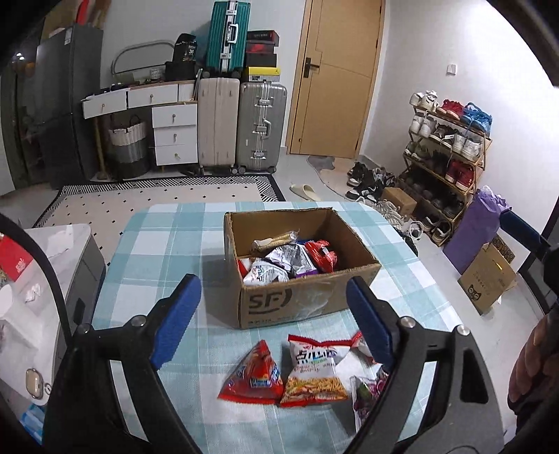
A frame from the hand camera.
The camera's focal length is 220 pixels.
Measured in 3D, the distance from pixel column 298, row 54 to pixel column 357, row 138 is 1.38 m.
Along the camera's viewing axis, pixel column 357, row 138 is 2.67 m out.
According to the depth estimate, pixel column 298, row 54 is 1.88 m from the camera.
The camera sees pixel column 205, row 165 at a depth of 1.89 m.
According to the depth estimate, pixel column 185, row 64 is 1.36 m from the camera.
